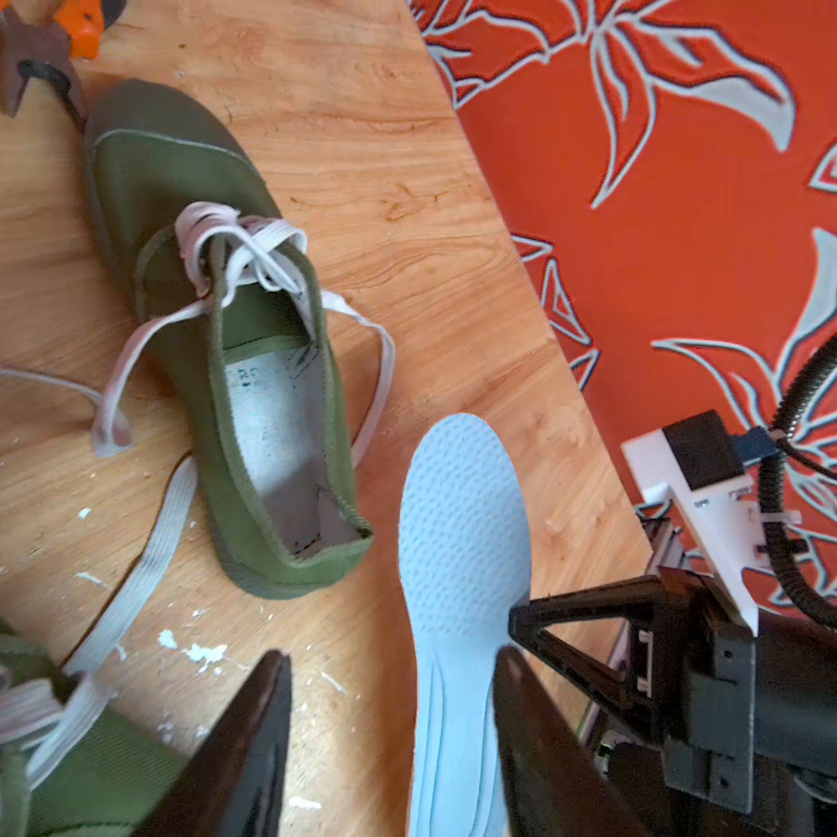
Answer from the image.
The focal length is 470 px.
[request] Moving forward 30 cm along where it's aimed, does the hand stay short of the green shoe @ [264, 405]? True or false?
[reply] False
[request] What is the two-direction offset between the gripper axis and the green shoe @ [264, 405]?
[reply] 7.0 cm left and 3.0 cm down
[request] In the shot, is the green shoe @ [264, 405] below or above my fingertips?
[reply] Above
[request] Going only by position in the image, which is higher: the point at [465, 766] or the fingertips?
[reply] The fingertips
